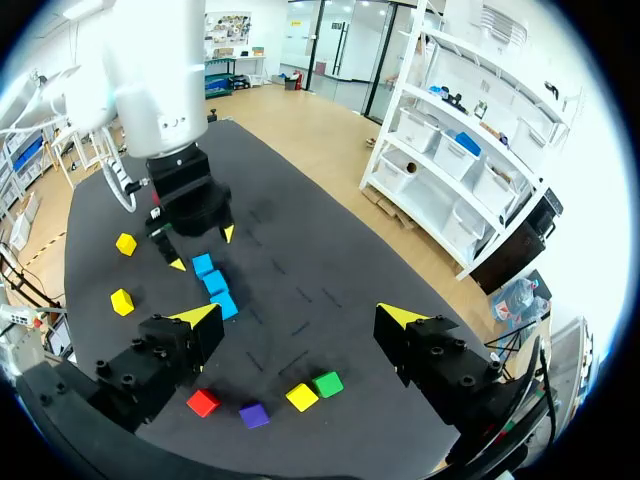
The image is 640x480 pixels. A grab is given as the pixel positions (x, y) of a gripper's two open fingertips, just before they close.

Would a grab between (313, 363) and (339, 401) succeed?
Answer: Yes

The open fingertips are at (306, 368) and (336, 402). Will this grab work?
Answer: Yes

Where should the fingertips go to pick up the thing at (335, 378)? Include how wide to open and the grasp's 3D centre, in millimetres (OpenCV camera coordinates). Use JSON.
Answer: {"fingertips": [[307, 392], [340, 375]], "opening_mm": 54, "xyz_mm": [25, 214, 245]}

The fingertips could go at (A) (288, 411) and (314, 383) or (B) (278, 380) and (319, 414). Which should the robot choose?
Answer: B

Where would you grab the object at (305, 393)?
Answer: [[288, 385], [310, 409]]

